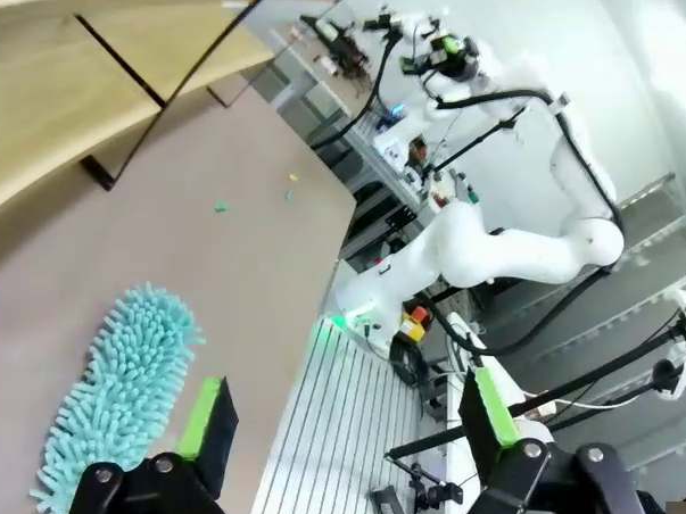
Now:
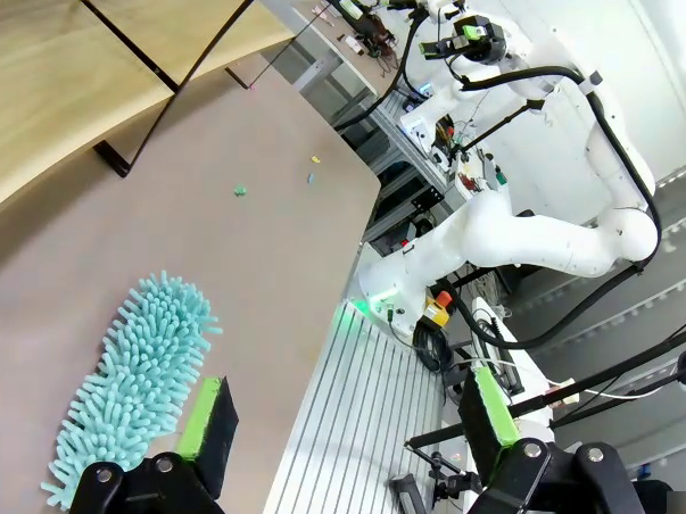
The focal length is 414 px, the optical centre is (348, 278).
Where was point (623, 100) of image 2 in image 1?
[592, 119]
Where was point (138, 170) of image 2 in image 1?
[122, 184]
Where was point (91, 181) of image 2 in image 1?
[77, 194]
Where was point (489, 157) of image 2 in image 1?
[462, 176]
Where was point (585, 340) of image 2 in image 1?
[561, 354]
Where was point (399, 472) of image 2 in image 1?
[380, 484]
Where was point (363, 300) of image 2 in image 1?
[340, 316]
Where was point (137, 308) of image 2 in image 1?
[123, 318]
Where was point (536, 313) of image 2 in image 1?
[510, 327]
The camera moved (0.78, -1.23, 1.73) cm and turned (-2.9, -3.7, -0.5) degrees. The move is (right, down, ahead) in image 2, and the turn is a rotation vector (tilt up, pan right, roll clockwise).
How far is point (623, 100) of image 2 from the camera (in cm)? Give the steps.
Same point in image 1: (592, 119)
Lens distortion: too large to triangulate
Depth ≈ 286.4 cm
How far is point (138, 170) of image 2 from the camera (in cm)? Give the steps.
Same point in image 1: (122, 184)
Lens distortion: too large to triangulate
Depth ≈ 51.7 cm
